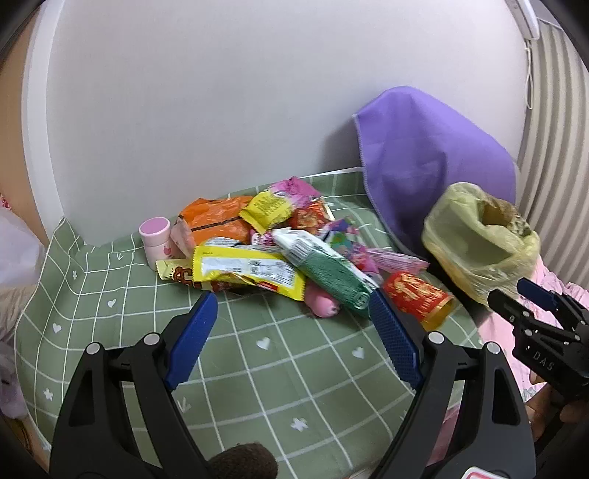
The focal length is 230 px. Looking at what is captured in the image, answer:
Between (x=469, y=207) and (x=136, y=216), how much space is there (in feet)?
1.863

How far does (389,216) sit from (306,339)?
0.972 feet

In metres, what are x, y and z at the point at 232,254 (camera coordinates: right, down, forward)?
(-0.064, 0.019, 0.241)

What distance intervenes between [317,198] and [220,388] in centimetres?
30.6

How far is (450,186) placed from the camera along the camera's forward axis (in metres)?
0.327

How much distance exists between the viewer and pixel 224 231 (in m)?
0.290

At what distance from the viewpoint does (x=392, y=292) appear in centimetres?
26.1

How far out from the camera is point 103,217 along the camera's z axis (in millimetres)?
297

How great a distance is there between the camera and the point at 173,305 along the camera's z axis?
256 millimetres

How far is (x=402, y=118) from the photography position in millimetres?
366

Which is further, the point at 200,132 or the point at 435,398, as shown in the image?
the point at 200,132

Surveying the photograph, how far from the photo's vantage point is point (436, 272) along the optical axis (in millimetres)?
348

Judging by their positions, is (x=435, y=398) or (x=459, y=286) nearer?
(x=435, y=398)

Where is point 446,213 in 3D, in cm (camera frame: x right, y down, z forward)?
(25.0, -3.6, 30.2)

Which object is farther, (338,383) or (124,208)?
(124,208)

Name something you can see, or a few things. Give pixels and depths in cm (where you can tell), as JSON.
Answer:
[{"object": "green checked tablecloth", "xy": [257, 353], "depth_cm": 21.9}, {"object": "orange bag", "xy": [217, 220], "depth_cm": 29.7}, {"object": "red paper cup", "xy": [418, 296], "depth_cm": 23.0}, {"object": "yellow wrapper", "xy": [246, 271], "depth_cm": 23.5}, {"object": "white plastic bag", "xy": [14, 254]}, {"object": "small pink bottle", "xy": [157, 237], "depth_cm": 27.6}]

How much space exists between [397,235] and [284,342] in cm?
30.1

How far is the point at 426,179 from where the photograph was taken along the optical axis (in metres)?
0.395
